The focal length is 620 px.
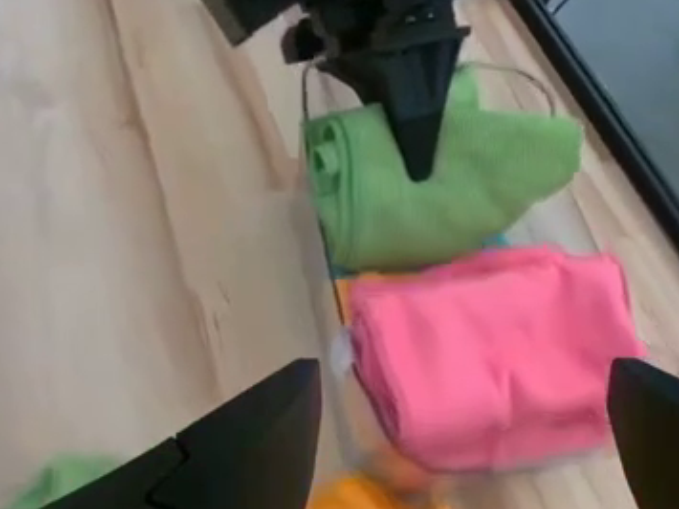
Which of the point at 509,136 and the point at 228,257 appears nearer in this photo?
the point at 509,136

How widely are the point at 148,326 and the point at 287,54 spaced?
0.586 ft

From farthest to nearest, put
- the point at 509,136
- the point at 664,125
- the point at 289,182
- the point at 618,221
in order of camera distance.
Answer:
1. the point at 664,125
2. the point at 618,221
3. the point at 289,182
4. the point at 509,136

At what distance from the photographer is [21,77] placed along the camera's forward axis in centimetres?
45.5

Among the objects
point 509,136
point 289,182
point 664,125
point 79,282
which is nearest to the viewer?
point 509,136

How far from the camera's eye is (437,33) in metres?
0.290

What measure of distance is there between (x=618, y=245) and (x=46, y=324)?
0.410 meters

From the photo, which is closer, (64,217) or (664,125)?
(64,217)

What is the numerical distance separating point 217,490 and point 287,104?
0.452m

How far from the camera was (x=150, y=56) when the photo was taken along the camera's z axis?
0.490m

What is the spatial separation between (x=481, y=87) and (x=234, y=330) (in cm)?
32.5

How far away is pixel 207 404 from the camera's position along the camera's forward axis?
0.355 m

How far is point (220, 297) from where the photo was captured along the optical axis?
0.392 m

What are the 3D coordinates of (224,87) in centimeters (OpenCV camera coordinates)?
(-8.5, -12.7, 49.0)

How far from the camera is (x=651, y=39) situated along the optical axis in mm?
2266

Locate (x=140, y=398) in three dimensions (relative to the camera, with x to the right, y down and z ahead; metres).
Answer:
(-0.107, 0.079, 0.350)

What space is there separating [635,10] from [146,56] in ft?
7.956

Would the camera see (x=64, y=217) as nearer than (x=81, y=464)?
No

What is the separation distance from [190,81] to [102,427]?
266 mm

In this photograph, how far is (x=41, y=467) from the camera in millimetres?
321

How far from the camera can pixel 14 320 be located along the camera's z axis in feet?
1.181

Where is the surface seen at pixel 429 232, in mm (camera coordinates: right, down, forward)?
(49, -12, 329)

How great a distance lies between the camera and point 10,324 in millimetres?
359
